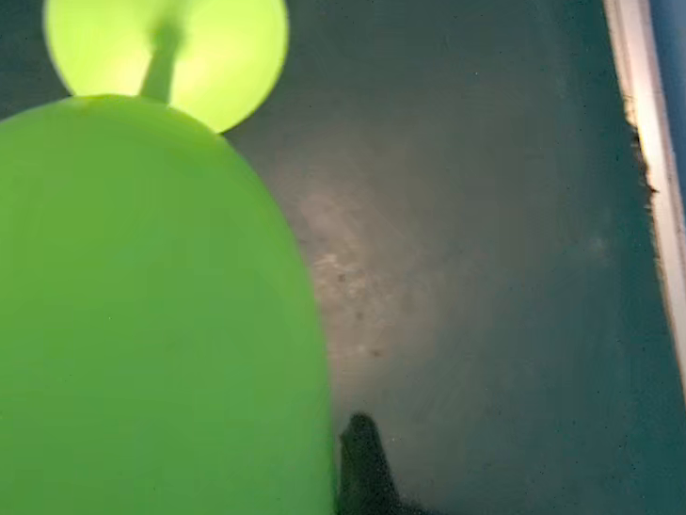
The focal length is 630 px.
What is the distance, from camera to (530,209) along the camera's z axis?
0.261 m

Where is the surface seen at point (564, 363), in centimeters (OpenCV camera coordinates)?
(9.7, 4.0, 30.2)

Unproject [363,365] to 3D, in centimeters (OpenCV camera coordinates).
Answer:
(0.8, 3.8, 28.0)

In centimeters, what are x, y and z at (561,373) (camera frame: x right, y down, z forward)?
(9.6, 4.4, 30.4)

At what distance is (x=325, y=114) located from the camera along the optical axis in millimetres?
223

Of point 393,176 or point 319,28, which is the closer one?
point 319,28

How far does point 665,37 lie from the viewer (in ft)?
0.814

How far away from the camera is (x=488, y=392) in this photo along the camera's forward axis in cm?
30.0

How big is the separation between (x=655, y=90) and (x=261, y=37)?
0.160 m

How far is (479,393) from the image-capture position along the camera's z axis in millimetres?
300

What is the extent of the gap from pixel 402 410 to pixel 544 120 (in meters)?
0.130

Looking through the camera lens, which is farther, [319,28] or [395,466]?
[395,466]

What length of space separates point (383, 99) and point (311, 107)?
2.7 cm

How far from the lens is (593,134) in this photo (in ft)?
0.820

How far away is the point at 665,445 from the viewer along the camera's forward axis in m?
0.342

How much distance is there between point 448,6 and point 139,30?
0.106m

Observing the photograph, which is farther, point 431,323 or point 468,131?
point 431,323

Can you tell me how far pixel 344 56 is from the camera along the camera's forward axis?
0.703 feet

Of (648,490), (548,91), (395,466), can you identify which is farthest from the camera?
(648,490)

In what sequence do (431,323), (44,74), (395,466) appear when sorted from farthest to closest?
(395,466) > (431,323) > (44,74)

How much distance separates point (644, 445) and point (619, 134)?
155 mm

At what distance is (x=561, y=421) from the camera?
1.042 feet

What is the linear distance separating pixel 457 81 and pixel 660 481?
0.230m
